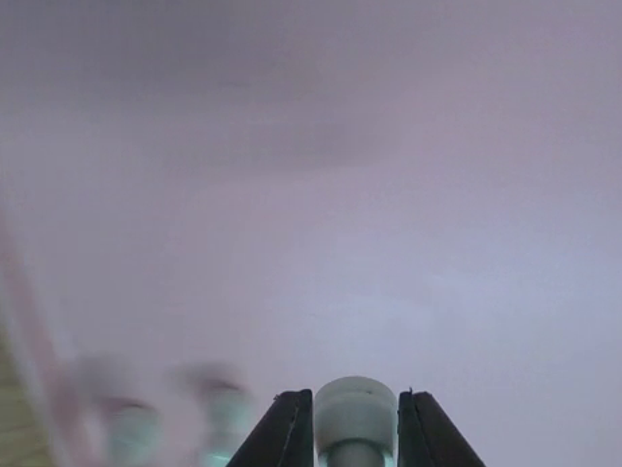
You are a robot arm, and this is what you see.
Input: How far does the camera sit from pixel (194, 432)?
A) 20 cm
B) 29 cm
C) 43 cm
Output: A
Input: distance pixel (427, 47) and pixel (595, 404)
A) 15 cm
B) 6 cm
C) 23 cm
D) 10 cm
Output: A
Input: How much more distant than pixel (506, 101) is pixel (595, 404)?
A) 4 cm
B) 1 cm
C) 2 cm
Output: A
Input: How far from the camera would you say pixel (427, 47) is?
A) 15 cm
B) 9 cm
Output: A
